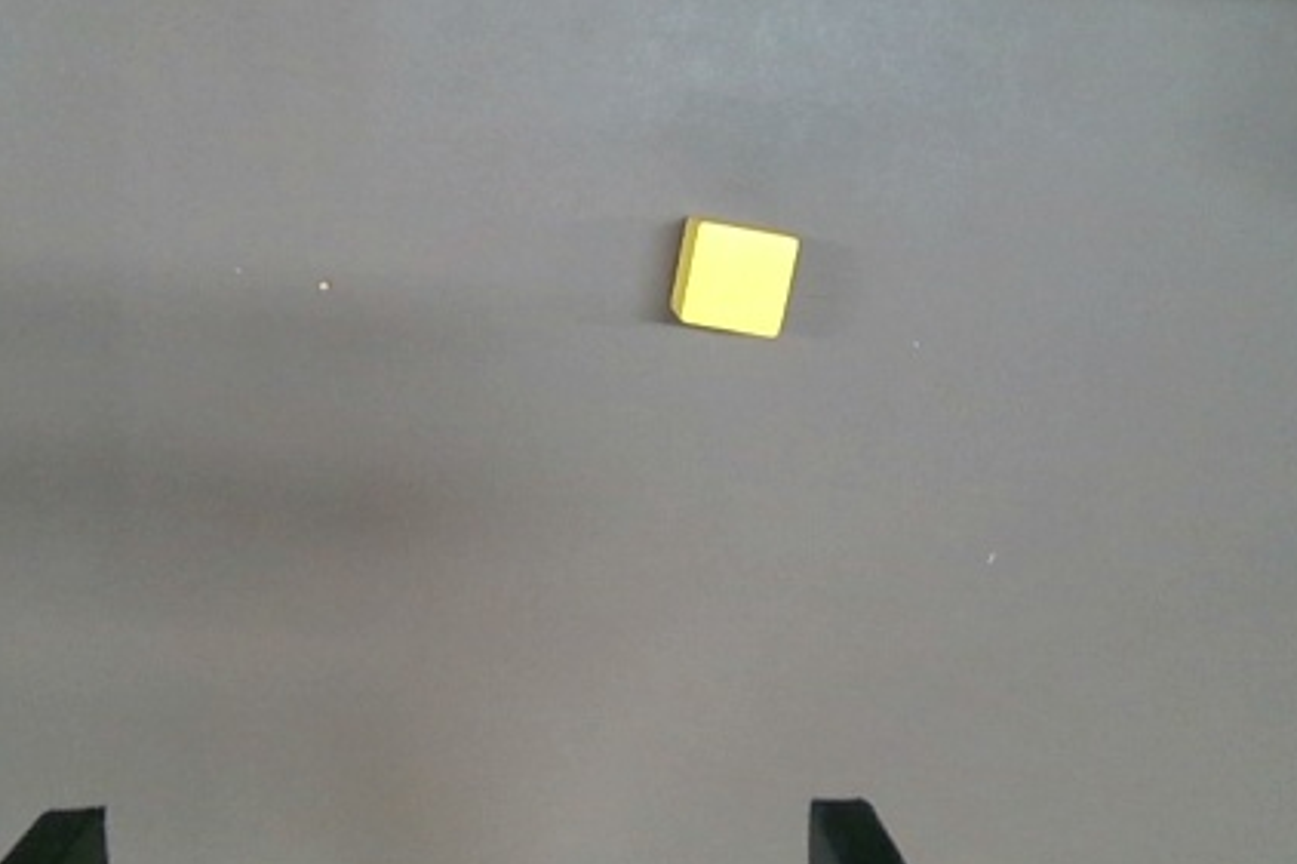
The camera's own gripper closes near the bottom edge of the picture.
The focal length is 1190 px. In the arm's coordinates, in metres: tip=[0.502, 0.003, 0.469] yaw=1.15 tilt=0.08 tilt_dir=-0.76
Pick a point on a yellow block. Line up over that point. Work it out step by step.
Yellow block: pixel (733, 278)
Going straight down, the gripper lands at: (535, 330)
Error right in the picture ~ 0.098 m
Error up in the picture ~ 0.031 m
Picture right, in the arm's axes = (cos(yaw), sin(yaw)) = (cos(1.15), sin(1.15)) = (0.408, 0.913)
Picture up, in the arm's axes = (-sin(yaw), cos(yaw)) = (-0.913, 0.408)
Move = error right * picture right + error up * picture up = 0.098 * (0.408, 0.913) + 0.031 * (-0.913, 0.408) = (0.012, 0.102) m
Goal = tip + move = (0.502, 0.003) + (0.012, 0.102) = (0.514, 0.105) m
Distance to move = sqrt(0.012**2 + 0.102**2) = 0.103 m
Already lined up (within 0.02 m)? 0.103 >= 0.02, so no
